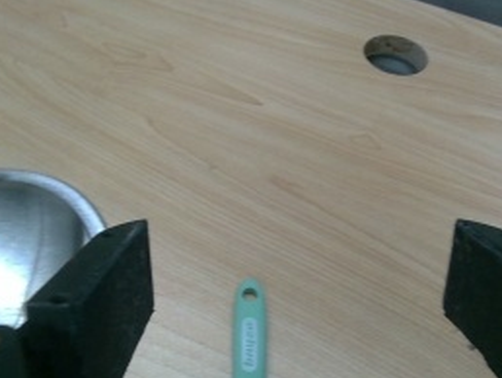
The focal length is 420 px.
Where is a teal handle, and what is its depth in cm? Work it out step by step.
Position in the image: (248, 306)
Opposite edges: (234, 365), (265, 365)
Apparent size = 265 − 234 = 31 px
Real size ≈ 1.4 cm
Distance = focal length × real size ÷ apparent size = 420 × 1.4 ÷ 31 = 19.0 cm
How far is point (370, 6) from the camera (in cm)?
36.1
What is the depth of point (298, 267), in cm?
22.0
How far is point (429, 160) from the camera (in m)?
0.265
